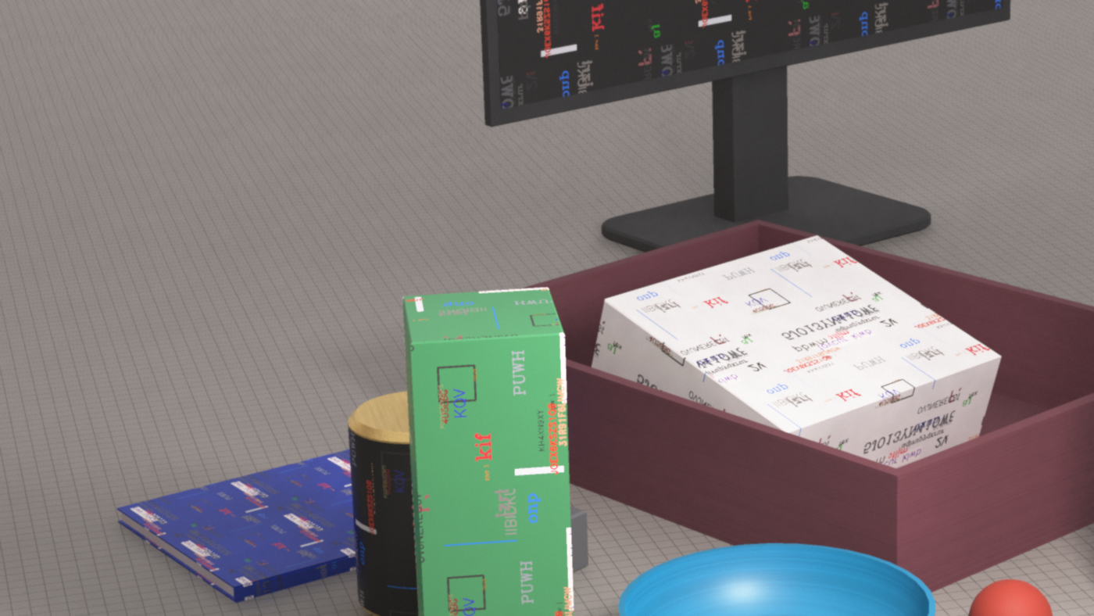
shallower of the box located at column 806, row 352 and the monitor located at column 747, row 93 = The box
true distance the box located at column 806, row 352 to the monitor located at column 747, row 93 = 0.54 meters
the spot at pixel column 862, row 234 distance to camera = 2.15 meters
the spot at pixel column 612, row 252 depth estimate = 2.16 meters
